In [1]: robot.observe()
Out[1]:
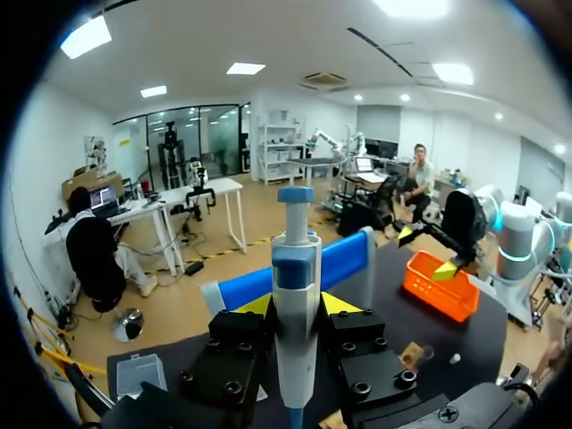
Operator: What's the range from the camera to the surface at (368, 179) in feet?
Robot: 6.7 ft
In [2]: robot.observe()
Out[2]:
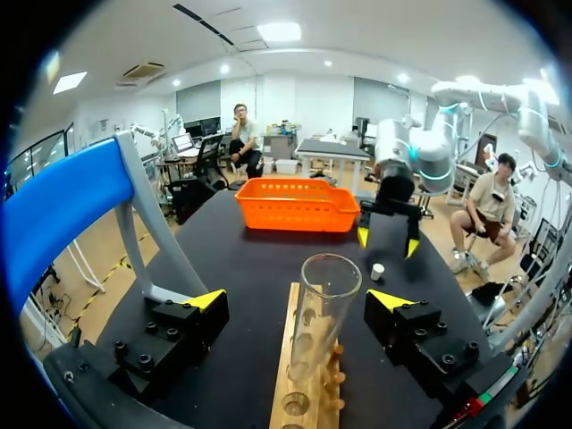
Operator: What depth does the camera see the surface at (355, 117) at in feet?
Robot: 14.6 ft
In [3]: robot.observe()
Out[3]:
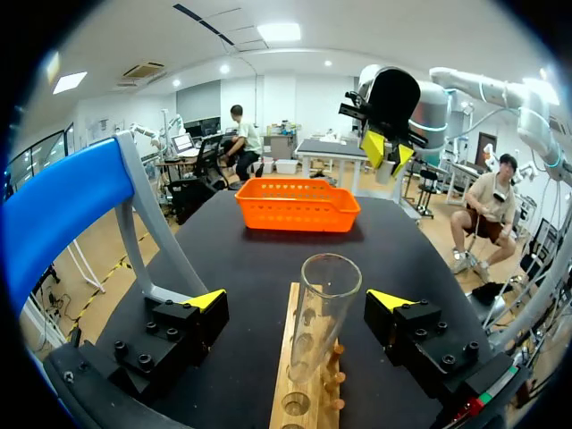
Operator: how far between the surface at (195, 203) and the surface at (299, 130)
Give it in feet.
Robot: 13.3 ft
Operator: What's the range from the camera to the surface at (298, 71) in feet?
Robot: 12.5 ft
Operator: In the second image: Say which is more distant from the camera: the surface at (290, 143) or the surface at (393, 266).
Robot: the surface at (290, 143)
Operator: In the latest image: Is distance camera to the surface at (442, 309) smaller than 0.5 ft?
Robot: no
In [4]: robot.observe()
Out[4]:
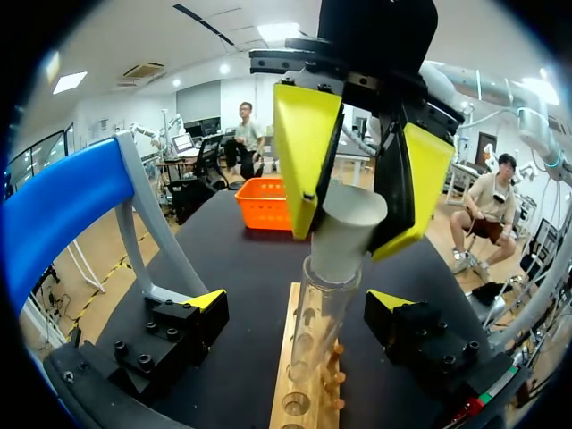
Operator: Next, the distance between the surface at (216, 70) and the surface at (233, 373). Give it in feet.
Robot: 16.9 ft
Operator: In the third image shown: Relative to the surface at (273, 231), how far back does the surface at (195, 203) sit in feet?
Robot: 3.4 ft
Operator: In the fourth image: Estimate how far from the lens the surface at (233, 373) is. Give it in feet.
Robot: 0.6 ft
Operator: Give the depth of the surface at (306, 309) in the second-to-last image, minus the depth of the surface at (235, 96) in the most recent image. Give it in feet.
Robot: -13.8 ft
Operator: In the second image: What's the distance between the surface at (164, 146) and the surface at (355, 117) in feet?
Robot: 15.2 ft
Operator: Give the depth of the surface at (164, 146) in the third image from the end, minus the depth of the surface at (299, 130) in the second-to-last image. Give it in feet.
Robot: -8.7 ft
